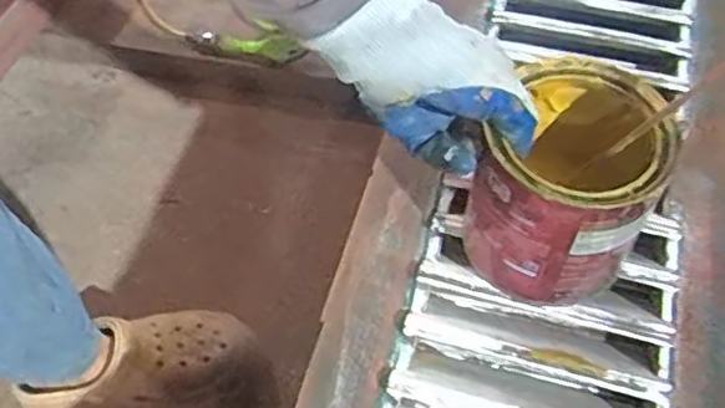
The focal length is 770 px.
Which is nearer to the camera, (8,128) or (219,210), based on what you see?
(219,210)

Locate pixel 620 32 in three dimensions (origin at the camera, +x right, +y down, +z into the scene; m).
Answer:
(0.223, -0.148, 0.664)

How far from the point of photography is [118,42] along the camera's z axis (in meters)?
1.135

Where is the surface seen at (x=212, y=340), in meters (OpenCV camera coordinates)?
(-0.161, 0.147, 0.828)

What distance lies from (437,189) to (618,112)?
0.455ft

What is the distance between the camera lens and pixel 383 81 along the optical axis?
0.403m

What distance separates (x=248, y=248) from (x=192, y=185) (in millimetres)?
128

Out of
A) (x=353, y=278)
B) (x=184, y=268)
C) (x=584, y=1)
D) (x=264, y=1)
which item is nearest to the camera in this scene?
(x=264, y=1)

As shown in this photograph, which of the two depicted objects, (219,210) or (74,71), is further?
(74,71)

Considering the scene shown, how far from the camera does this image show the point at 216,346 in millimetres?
824

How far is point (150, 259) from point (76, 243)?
4.26 inches

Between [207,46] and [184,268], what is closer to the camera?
[184,268]

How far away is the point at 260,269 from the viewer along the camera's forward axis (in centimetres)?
96.9

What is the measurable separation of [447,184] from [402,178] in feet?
0.112

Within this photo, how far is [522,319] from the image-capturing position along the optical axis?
542mm

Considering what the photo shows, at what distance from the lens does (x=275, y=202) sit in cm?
102.7

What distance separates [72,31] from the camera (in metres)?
1.153

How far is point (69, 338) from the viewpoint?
0.749 meters

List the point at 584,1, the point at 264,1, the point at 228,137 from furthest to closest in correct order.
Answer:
the point at 228,137, the point at 584,1, the point at 264,1

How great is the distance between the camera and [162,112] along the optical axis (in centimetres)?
112.1

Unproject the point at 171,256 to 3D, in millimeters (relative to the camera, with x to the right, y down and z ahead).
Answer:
(-242, 67, 975)

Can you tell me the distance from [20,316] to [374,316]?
0.356 metres

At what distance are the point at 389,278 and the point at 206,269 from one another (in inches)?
19.08
